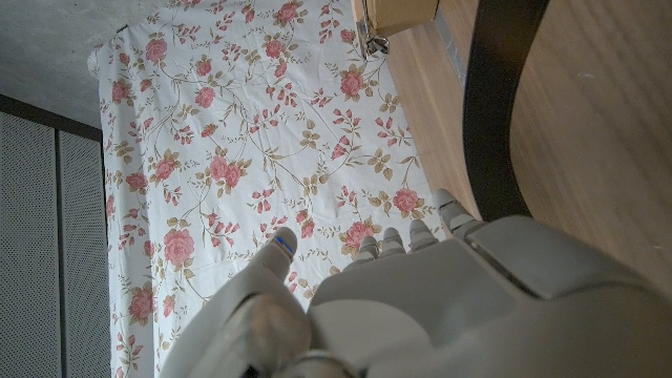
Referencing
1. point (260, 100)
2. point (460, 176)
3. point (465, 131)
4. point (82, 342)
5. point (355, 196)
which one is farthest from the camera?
point (82, 342)

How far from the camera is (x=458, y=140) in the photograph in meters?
0.288

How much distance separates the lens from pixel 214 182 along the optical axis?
58.7 cm

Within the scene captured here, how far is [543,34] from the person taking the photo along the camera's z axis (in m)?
0.135

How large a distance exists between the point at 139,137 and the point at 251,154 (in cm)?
37.9

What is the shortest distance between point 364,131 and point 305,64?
239 mm

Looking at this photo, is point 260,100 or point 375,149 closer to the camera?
point 375,149

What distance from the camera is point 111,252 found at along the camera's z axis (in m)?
0.620

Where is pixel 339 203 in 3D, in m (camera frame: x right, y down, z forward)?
(0.009, 0.008, 0.515)

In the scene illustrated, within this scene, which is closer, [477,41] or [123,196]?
[477,41]

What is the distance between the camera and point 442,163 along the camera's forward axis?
14.46 inches

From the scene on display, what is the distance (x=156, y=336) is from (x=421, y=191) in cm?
68.1

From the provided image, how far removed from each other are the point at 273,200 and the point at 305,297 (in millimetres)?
214

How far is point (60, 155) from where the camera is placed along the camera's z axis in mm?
1116

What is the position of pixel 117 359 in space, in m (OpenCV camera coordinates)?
(-0.504, 0.340, 0.536)

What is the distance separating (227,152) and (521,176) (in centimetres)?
60.0

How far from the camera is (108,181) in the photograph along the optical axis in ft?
2.155

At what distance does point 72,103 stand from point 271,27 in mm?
1174

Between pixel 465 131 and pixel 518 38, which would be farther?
pixel 465 131

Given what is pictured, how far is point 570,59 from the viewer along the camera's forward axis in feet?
0.405

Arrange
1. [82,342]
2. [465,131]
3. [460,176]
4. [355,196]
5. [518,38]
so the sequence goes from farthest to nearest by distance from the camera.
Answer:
[82,342], [355,196], [460,176], [465,131], [518,38]

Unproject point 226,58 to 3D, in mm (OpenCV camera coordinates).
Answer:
(-311, -368, 659)

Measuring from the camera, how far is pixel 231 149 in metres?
0.597
